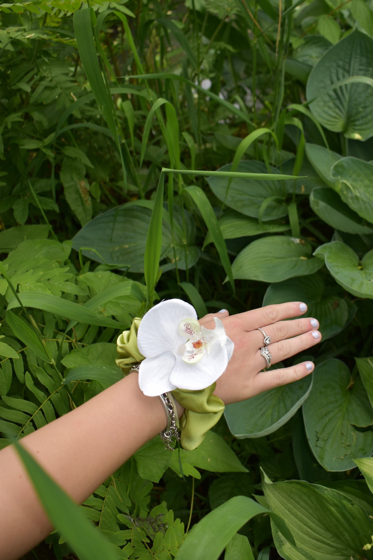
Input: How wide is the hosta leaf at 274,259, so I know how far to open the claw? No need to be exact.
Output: 0.07 m or so.
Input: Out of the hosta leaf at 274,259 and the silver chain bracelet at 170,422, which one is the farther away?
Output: The hosta leaf is further away.
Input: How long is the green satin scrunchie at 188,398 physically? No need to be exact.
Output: About 0.13 m.
